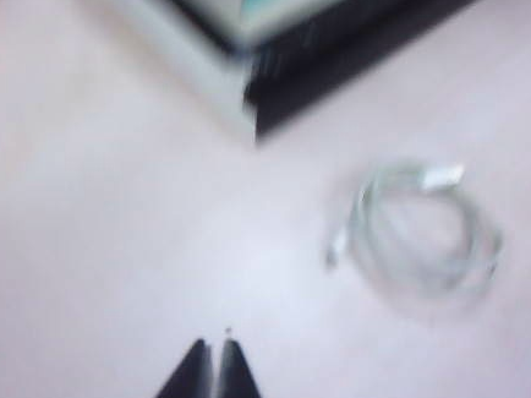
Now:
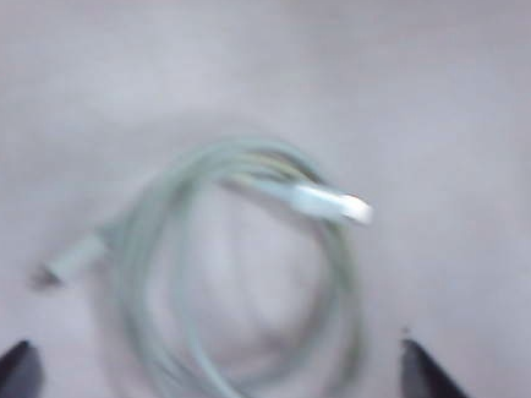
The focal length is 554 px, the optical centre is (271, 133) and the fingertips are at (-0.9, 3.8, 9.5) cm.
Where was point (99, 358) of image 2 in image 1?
[371, 292]
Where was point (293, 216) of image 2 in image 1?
[427, 191]
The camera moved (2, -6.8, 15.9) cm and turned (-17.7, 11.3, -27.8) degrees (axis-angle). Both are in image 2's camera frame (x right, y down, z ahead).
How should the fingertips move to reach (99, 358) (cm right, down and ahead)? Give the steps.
In image 1: (371, 292)
Lens distortion: small
With the camera's turn undone = (371, 292) rotated by (17.7, -11.3, 27.8) degrees = (221, 123)
Disparity in y = 123 - 358 = -235 px
Pixels from centre = 123 - 133 = -10 px
Depth = (focal length * move down - pixels from centre * move ahead) / disparity = (554 * (-6.8) - (-10) * 15.9) / (-235) = (-3767.2 - (-159)) / (-235) = -3608.2 / (-235) = 15.4 cm
Right of the camera = (x - centre x) * depth / focal length = (99 - 271) * 15.4 / 554 = -4.8 cm
Down from the camera = (y - centre y) * depth / focal length = (358 - 133) * 15.4 / 554 = 6.3 cm
Offset = (right, down, depth) - fingertips = (-4.8, 6.3, 15.4) - (-0.9, 3.8, 9.5) = (-3.9, 2.5, 5.9) cm
Between the fingers? no
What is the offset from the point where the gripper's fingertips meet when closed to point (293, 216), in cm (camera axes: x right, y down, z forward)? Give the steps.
In image 1: (427, 191)
Lens distortion: small
With the camera's turn undone = (427, 191) rotated by (17.7, -11.3, 27.8) degrees = (314, 64)
Disparity in y = 64 - 216 = -152 px
Pixels from centre = 64 - 133 = -69 px
Depth = (focal length * move down - pixels from centre * move ahead) / disparity = (554 * (-6.8) - (-69) * 15.9) / (-152) = (-3767.2 - (-1097.1)) / (-152) = -2670.1 / (-152) = 17.6 cm
Right of the camera = (x - centre x) * depth / focal length = (293 - 271) * 17.6 / 554 = 0.7 cm
Down from the camera = (y - centre y) * depth / focal length = (216 - 133) * 17.6 / 554 = 2.6 cm
Offset = (right, down, depth) - fingertips = (0.7, 2.6, 17.6) - (-0.9, 3.8, 9.5) = (1.6, -1.2, 8.1) cm
Between the fingers? no
